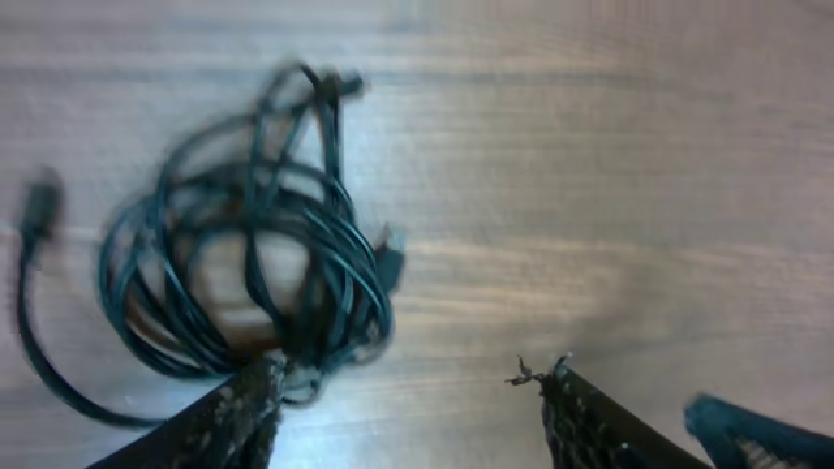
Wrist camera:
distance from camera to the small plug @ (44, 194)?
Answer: Around 7.3 in.
